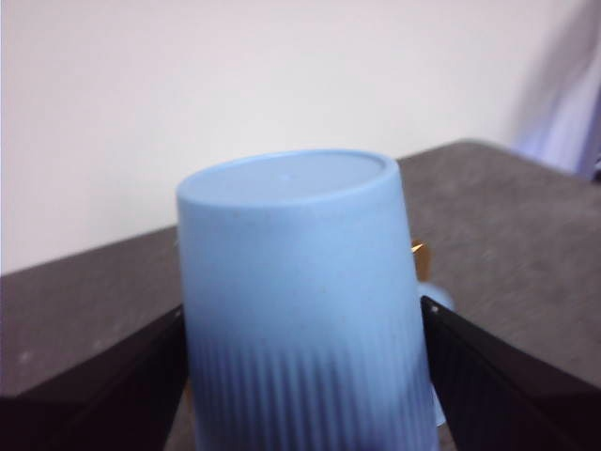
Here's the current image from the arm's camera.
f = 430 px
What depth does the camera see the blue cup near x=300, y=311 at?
The distance from the camera to the blue cup near x=300, y=311 is 8.7 centimetres.

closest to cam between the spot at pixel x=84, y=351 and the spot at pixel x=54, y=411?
Of the spot at pixel x=84, y=351 and the spot at pixel x=54, y=411, the one in front from the camera's view is the spot at pixel x=54, y=411.

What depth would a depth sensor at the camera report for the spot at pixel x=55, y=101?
The scene depth at the spot at pixel x=55, y=101 is 57.4 centimetres.

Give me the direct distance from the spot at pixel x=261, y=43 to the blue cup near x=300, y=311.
Measured in 3D, the distance from the spot at pixel x=261, y=43 to the blue cup near x=300, y=311 is 66.3 centimetres.

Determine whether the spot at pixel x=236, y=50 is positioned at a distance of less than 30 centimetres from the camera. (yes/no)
no

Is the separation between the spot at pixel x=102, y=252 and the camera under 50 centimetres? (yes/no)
no

